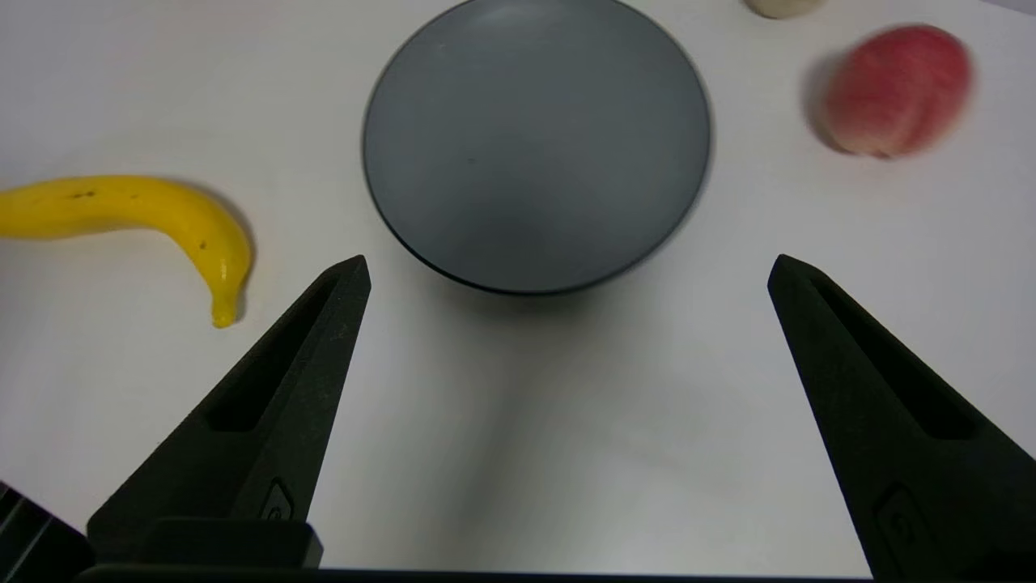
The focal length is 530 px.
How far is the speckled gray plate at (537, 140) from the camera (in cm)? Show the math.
Real size ≈ 23.2 cm
Edge pixels: (363, 146), (709, 146)
Size in pixels = 709 - 363 = 346 px
Depth = focal length × real size / size in pixels = 530 × 23.2 / 346 = 35.5 cm
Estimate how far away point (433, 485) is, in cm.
30.5
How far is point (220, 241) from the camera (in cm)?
32.9
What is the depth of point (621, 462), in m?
0.307
